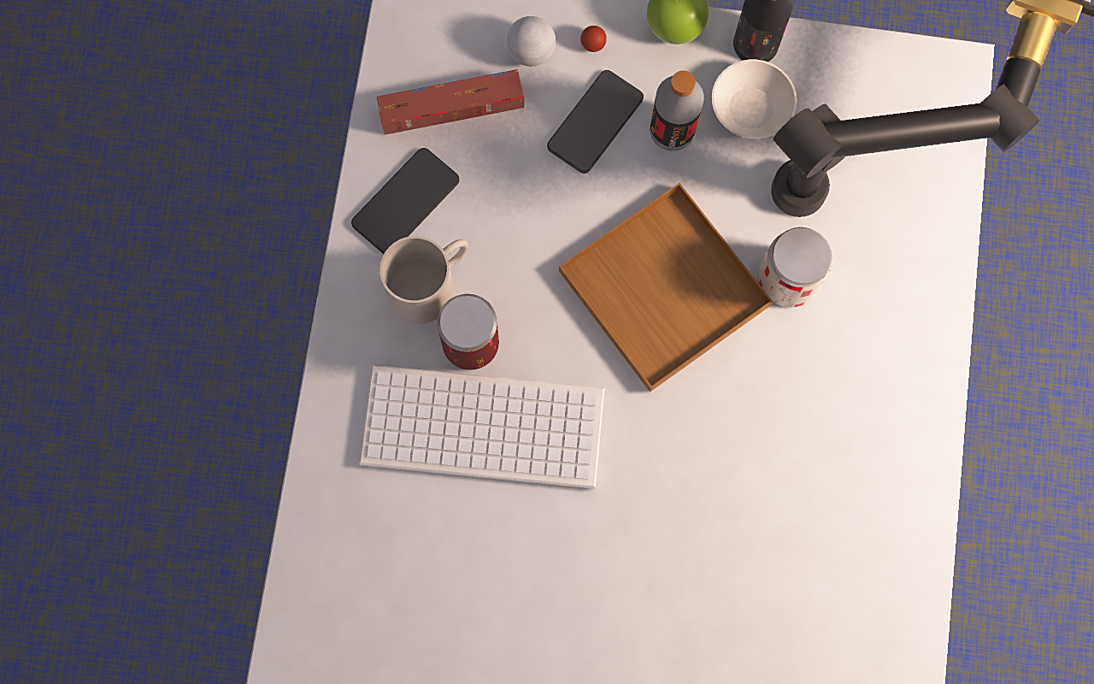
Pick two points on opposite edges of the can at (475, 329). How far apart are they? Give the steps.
Real size ≈ 7.1 cm
Edge pixels: (440, 338), (496, 324)
Apparent size = √((496 - 440)² + (338 - 324)²) = 58 px
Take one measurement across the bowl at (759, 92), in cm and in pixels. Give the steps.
Real size ≈ 10.7 cm
Edge pixels: (725, 126), (782, 70)
Apparent size = √((782 - 725)² + (126 - 70)²) = 80 px
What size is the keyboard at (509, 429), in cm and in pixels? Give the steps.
Real size ≈ 30.0 cm
Edge pixels: (365, 415), (599, 438)
Apparent size = √((599 - 365)² + (438 - 415)²) = 235 px
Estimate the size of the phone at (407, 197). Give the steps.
Real size ≈ 14.6 cm
Edge pixels: (367, 240), (442, 162)
Apparent size = √((442 - 367)² + (240 - 162)²) = 108 px
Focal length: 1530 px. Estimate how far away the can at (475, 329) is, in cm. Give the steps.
Distance from the camera = focal length × real size / apparent size = 1530 × 7.1 / 58 = 187.3 cm
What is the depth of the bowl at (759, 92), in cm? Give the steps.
Distance from the camera = focal length × real size / apparent size = 1530 × 10.7 / 80 = 204.6 cm
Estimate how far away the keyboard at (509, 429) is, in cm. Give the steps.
Distance from the camera = focal length × real size / apparent size = 1530 × 30.0 / 235 = 195.3 cm
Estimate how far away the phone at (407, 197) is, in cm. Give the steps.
Distance from the camera = focal length × real size / apparent size = 1530 × 14.6 / 108 = 206.8 cm
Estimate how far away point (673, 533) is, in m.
1.937
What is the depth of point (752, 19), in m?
1.976
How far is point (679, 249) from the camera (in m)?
2.024
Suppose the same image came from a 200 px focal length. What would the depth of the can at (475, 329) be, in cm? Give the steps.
Distance from the camera = focal length × real size / apparent size = 200 × 7.1 / 58 = 24.5 cm
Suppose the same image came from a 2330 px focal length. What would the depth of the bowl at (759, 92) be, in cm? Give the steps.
Distance from the camera = focal length × real size / apparent size = 2330 × 10.7 / 80 = 311.6 cm
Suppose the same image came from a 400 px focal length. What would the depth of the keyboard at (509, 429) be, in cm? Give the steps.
Distance from the camera = focal length × real size / apparent size = 400 × 30.0 / 235 = 51.1 cm
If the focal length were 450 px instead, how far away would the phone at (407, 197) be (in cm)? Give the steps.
Distance from the camera = focal length × real size / apparent size = 450 × 14.6 / 108 = 60.8 cm
